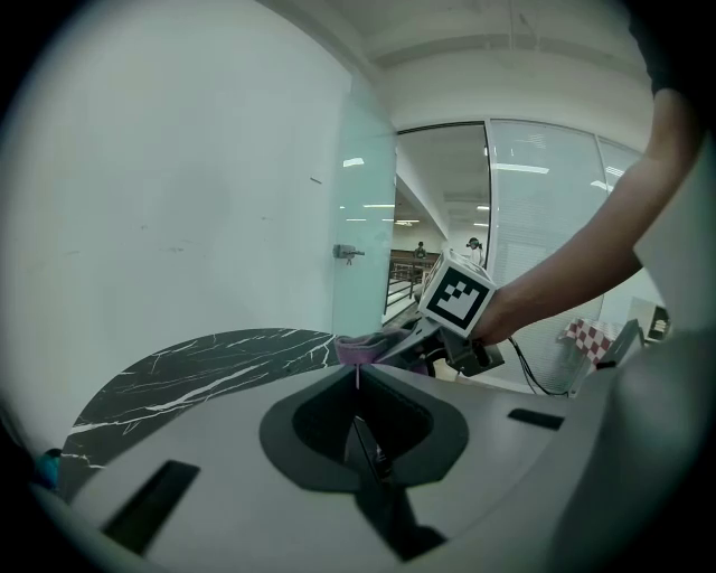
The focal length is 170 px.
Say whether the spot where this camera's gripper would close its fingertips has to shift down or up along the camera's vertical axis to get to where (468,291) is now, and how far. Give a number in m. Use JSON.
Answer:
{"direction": "up", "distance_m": 0.046}

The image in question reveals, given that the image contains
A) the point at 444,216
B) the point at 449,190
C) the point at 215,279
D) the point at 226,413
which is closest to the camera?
the point at 226,413

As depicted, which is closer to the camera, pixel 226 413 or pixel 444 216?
pixel 226 413

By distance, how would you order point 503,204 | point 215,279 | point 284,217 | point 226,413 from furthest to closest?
point 503,204, point 284,217, point 215,279, point 226,413

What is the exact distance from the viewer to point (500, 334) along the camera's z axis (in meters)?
0.17

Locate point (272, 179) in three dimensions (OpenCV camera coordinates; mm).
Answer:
(-401, -496, 678)

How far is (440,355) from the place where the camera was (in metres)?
0.20

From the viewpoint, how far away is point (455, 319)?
163 millimetres

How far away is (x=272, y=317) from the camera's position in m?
0.81

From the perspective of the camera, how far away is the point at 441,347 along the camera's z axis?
194mm

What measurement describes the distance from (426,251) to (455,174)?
1.71 meters

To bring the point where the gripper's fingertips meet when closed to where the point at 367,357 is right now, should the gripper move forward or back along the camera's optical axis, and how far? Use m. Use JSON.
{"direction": "forward", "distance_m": 0.119}

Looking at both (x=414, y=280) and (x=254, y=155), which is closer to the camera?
(x=254, y=155)

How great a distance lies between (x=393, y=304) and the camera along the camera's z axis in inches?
127.94

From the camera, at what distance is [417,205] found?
3.04 m

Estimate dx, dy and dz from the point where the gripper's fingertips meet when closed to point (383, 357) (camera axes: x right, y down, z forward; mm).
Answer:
(28, 47, 108)

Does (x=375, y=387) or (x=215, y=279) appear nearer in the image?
(x=375, y=387)

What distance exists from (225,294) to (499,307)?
0.85 metres

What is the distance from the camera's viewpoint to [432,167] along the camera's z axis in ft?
7.81

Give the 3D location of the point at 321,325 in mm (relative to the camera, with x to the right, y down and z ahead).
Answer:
(-240, 279, 1112)

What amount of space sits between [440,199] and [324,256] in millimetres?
3361

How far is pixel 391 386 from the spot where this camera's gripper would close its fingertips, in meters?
0.04

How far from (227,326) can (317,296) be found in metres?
0.54

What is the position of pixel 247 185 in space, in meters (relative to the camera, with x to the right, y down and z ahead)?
(-0.475, -0.431, 0.598)

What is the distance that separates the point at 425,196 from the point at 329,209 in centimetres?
268.9

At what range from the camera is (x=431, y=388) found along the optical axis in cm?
7.0

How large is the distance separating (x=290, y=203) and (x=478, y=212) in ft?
13.28
